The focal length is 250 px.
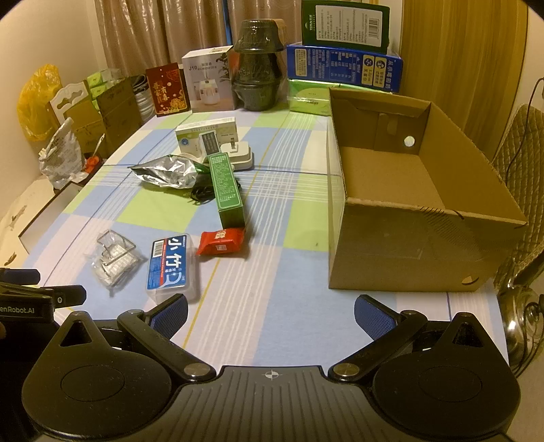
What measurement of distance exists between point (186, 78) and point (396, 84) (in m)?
0.53

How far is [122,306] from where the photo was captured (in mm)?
268

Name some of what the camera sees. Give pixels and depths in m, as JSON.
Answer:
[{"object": "cardboard box", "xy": [405, 258], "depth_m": 0.217}, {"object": "red packet", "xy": [221, 240], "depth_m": 0.300}]

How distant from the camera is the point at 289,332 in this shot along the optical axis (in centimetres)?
24.5

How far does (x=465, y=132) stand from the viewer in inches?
25.69

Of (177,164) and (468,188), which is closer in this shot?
(468,188)

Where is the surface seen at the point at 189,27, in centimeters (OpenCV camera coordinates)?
(-50.7, -129.9, 113.0)

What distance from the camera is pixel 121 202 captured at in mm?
409

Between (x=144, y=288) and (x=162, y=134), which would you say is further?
(x=162, y=134)

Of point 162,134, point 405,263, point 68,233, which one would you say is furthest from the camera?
point 162,134

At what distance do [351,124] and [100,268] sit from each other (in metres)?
0.49

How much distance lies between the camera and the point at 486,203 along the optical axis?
0.23 m

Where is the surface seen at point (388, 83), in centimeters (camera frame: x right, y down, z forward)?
(26.6, -34.5, 45.7)

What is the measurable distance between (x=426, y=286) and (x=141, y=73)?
2022 mm

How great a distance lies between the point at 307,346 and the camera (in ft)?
0.76

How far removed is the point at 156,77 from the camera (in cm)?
55.8

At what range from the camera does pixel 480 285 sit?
233 millimetres

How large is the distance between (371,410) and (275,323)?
0.22 m
